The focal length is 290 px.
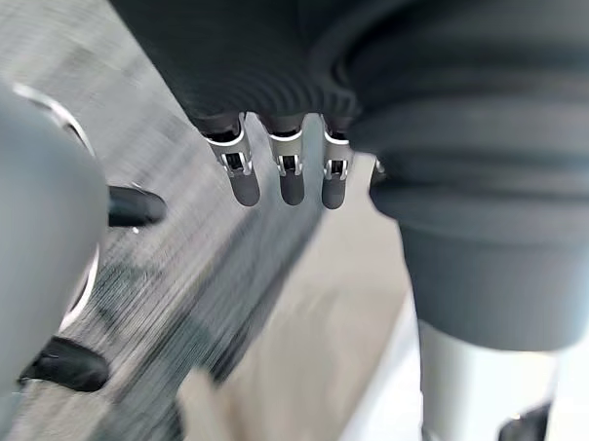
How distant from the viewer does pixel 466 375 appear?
61 mm

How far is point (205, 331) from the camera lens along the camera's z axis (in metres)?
0.56

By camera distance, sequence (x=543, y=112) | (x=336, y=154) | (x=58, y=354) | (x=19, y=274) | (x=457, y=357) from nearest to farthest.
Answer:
(x=543, y=112)
(x=457, y=357)
(x=336, y=154)
(x=19, y=274)
(x=58, y=354)

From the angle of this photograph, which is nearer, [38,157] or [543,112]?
[543,112]

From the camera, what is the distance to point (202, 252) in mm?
571

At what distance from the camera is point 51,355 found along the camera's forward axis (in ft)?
1.51

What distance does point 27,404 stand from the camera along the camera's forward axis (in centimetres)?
46.8

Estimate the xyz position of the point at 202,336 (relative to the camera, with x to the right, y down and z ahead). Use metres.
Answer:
(-0.176, 0.223, 0.558)

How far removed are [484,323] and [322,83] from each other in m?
0.06

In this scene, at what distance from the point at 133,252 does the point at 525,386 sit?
58.5 cm

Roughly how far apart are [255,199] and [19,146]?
157mm

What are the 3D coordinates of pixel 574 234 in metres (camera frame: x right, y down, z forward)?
(0.043, 0.002, 0.044)

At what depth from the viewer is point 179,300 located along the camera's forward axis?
0.55 m

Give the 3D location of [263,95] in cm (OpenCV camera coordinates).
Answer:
(-0.7, -3.0, 7.3)

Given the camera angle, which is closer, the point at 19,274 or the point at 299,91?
the point at 299,91

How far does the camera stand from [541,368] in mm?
60

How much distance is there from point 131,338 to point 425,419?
576 millimetres

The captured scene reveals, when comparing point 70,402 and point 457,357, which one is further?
point 70,402

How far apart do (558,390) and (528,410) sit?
76 mm

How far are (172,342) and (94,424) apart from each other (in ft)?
0.59

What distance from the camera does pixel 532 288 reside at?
4.9 centimetres

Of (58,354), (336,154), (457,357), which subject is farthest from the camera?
(58,354)

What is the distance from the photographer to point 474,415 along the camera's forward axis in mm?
67
